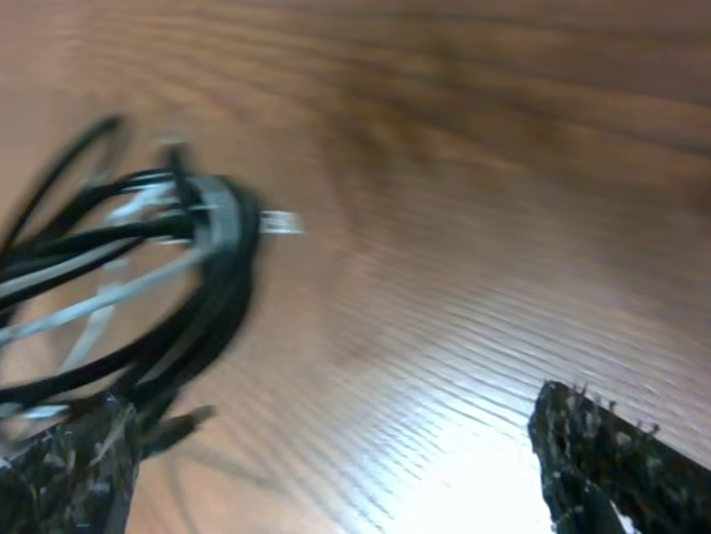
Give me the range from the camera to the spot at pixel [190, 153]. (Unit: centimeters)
32.0 cm
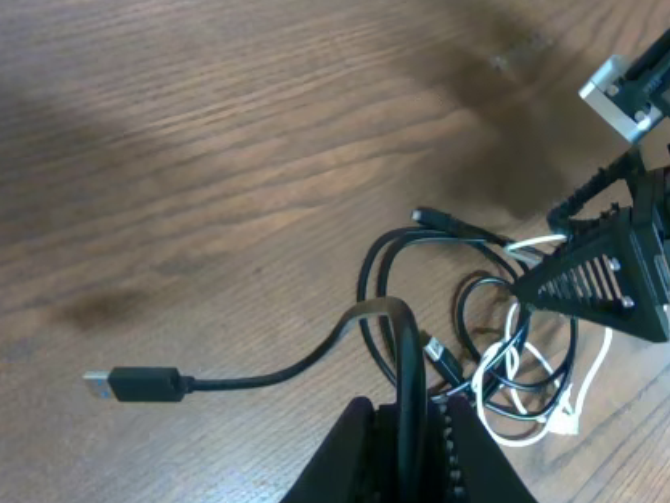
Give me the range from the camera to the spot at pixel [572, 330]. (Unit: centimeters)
36.8 cm
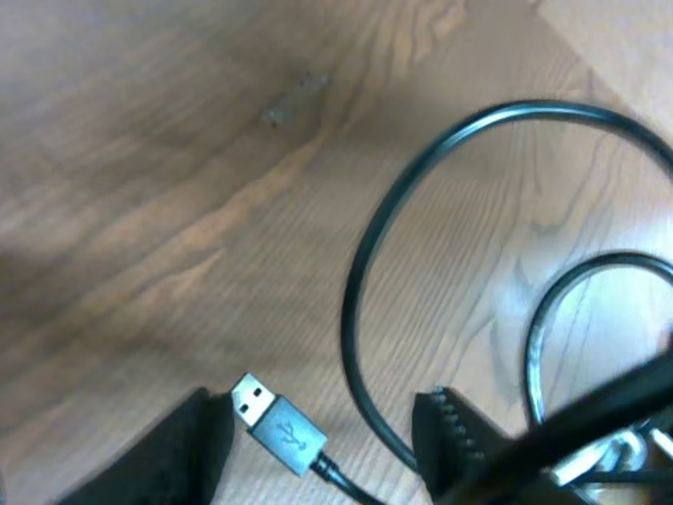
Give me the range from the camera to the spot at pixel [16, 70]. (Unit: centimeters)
24.1 cm
